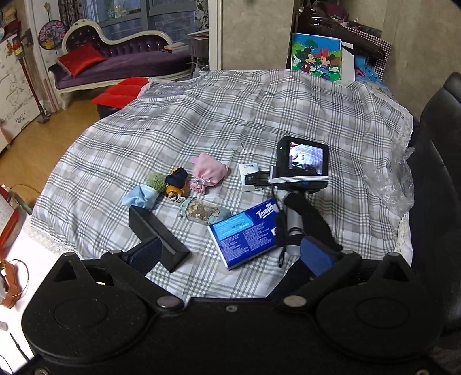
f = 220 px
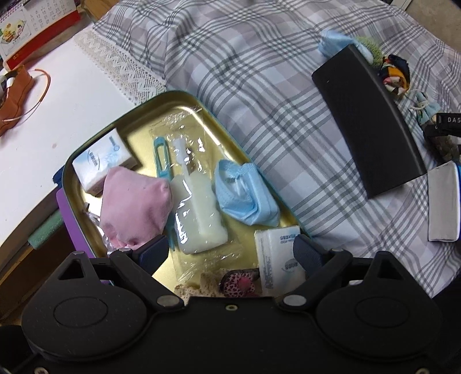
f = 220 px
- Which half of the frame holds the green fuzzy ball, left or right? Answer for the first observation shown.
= left
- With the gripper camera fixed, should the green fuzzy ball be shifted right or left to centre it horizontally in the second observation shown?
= left
